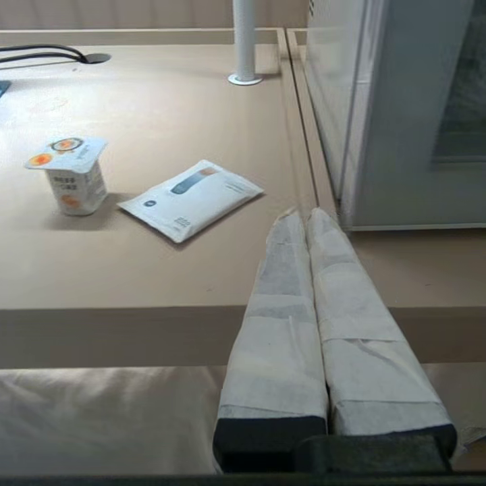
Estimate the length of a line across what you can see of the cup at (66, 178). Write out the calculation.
True size ≈ 7.7 cm
Edge pixels: (65, 138), (67, 215)
Apparent size = √((67 − 65)² + (215 − 138)²) = 77 px
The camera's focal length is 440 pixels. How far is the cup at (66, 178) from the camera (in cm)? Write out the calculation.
Depth = focal length × true size / apparent size = 440 × 7.7 / 77 = 44.0 cm
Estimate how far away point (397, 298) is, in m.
0.372
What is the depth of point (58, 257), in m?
0.405
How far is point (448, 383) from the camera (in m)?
0.658
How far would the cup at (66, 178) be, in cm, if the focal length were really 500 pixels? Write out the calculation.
Depth = focal length × true size / apparent size = 500 × 7.7 / 77 = 50.0 cm
